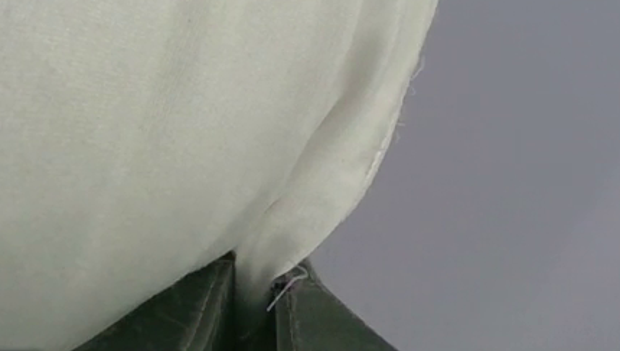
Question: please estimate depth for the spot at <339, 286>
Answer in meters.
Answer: 0.828 m

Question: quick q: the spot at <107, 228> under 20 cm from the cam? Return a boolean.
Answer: true

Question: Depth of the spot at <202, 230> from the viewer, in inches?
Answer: 4.6 in

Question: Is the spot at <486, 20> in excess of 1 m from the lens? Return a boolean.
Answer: false

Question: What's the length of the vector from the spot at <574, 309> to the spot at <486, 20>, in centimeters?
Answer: 36.6 cm

